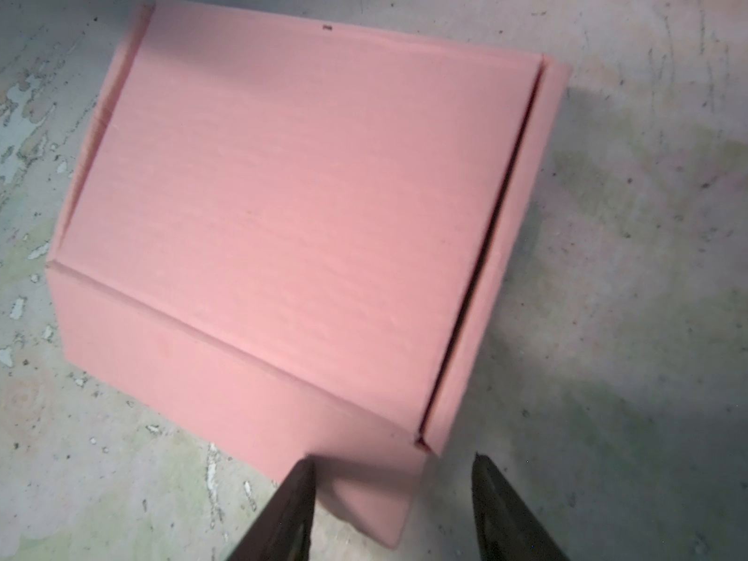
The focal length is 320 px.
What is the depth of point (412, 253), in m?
0.086
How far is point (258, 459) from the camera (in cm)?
10.7
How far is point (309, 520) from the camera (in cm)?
8.8
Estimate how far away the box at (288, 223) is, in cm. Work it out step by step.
Physical size ~ 13.9 cm
Opposite edges: (215, 444), (355, 26)
Size in pixels = sqrt((355 - 215)**2 + (444 - 26)**2) = 441 px
Distance = focal length * physical size / size in pixels = 320 * 13.9 / 441 = 10.1 cm
